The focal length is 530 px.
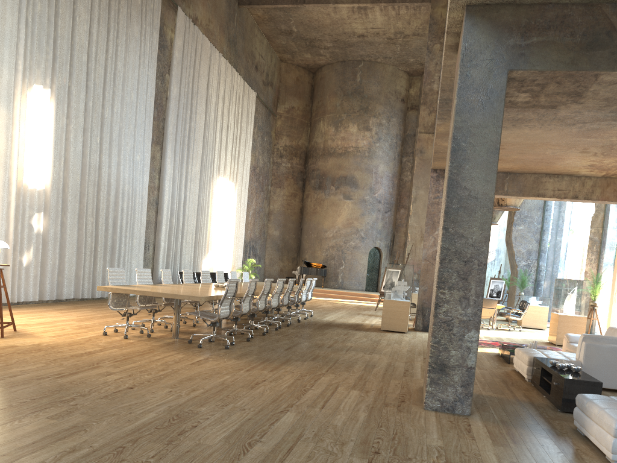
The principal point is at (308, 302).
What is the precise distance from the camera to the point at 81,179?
40.1ft

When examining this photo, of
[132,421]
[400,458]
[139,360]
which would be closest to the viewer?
[400,458]

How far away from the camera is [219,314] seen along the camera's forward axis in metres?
7.58

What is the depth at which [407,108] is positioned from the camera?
27.4 meters

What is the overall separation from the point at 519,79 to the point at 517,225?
14101 millimetres

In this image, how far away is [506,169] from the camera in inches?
464

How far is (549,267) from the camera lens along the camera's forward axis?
4327cm

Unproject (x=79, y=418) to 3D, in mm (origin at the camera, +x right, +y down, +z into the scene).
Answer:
(-1737, 870, 4011)

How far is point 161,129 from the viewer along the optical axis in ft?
52.0

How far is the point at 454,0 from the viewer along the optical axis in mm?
4890

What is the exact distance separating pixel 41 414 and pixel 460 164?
421 centimetres

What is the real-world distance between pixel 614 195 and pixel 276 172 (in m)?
18.3

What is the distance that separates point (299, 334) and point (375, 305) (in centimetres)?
1128

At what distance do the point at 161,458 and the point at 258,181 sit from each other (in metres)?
23.0

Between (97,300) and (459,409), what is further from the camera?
(97,300)

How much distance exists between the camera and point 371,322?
1378 centimetres

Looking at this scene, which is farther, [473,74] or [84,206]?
[84,206]

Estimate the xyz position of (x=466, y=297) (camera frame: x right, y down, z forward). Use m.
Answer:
(1.51, -0.05, 5.06)

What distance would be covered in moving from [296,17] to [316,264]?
10692 mm

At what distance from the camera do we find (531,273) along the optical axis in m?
18.2

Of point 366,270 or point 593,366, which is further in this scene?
point 366,270

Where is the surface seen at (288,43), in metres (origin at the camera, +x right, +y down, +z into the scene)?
(-0.91, -12.07, 24.66)

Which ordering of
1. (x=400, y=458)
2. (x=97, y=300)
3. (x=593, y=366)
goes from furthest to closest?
1. (x=97, y=300)
2. (x=593, y=366)
3. (x=400, y=458)
